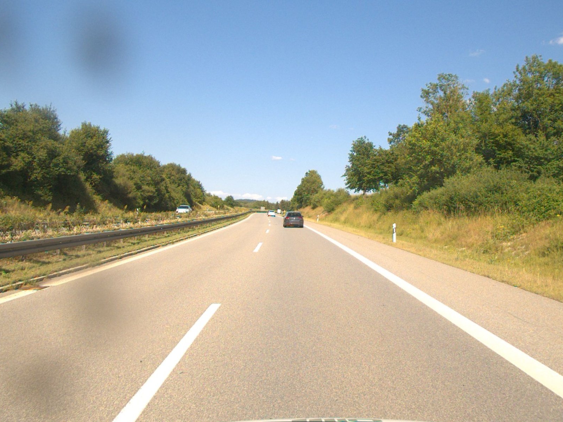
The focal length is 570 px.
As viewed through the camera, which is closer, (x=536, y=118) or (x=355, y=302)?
(x=355, y=302)

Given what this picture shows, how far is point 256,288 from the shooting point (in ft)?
36.4

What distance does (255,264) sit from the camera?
15.9 metres

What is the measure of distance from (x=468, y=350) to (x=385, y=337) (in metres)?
1.03

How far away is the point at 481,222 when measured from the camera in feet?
98.2

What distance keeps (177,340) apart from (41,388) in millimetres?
1961

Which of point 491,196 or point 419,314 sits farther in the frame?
point 491,196

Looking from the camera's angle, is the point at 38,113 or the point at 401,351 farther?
the point at 38,113

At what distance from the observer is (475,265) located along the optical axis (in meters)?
15.5

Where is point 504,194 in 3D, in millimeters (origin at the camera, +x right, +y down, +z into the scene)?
(11667, -833, 29321)

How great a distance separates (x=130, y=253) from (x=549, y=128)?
53.0 m

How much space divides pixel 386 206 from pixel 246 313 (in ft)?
159

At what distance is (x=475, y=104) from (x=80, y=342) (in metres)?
64.5

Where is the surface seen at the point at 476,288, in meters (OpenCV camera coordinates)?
(3.83, 1.46, 11.02)

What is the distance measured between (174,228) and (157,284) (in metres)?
18.1

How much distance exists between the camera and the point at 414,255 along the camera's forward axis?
18.9m

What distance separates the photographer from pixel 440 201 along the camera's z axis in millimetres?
38524

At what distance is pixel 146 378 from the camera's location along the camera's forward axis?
5235mm

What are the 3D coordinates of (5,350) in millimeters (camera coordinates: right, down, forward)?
(-2993, 1437, 6312)

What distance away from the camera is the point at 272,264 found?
15839mm

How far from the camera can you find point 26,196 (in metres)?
55.1

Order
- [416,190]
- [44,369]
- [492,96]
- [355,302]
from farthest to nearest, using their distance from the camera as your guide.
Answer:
1. [492,96]
2. [416,190]
3. [355,302]
4. [44,369]

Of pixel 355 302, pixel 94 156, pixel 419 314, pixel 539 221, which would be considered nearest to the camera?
pixel 419 314
